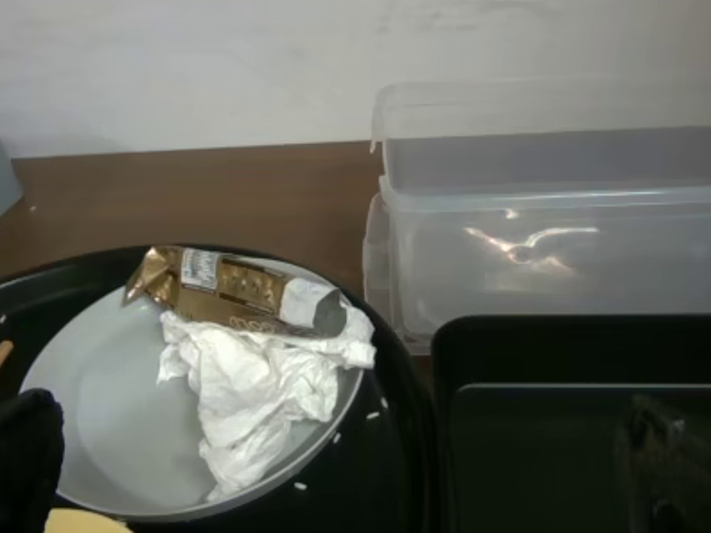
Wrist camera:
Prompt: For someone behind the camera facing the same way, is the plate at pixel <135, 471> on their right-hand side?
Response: No.

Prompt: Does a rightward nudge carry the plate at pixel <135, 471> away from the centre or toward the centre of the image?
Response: Toward the centre.

